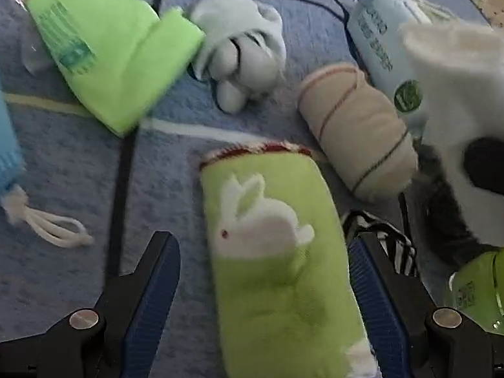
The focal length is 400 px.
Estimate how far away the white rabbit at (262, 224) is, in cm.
16.9
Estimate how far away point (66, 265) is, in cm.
14.1
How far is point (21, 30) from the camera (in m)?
0.200
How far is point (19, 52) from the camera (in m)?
0.191
